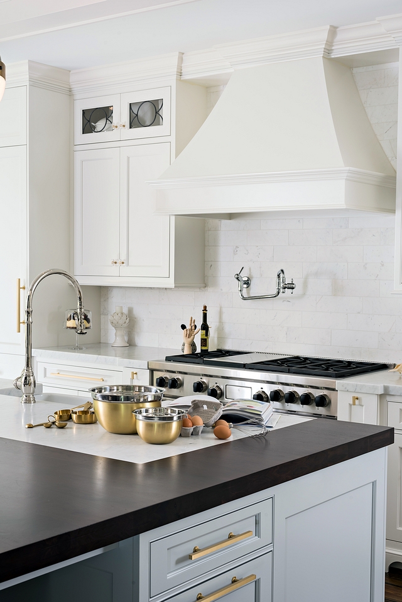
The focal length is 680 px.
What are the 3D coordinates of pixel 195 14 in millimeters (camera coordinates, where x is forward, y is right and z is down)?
(3758, -29, -1575)

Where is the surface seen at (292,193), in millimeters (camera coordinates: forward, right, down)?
(3734, 498, -589)

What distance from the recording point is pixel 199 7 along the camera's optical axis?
3.65m

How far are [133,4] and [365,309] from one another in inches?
86.7

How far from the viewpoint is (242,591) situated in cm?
182

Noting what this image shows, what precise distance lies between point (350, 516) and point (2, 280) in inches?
139

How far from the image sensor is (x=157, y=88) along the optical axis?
468cm

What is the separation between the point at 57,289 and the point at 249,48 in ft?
7.29

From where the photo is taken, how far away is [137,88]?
4.77 meters

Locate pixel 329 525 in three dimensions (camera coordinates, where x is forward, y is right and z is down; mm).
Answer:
(2137, 401, 701)

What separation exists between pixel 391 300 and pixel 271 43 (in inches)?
66.7

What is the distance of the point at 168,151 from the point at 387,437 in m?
2.86

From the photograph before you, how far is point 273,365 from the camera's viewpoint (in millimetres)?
3938

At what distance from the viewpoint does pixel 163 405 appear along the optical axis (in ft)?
7.97

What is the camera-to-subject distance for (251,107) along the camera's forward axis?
4102mm

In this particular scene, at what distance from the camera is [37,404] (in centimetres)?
278

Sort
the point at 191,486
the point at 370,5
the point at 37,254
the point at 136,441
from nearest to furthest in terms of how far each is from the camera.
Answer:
the point at 191,486 → the point at 136,441 → the point at 370,5 → the point at 37,254

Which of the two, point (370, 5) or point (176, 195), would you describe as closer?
point (370, 5)

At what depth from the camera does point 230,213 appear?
4.18 meters

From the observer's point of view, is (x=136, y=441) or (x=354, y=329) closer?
(x=136, y=441)

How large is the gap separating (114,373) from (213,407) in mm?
2291

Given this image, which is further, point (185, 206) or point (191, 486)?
point (185, 206)

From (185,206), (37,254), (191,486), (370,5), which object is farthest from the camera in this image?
(37,254)
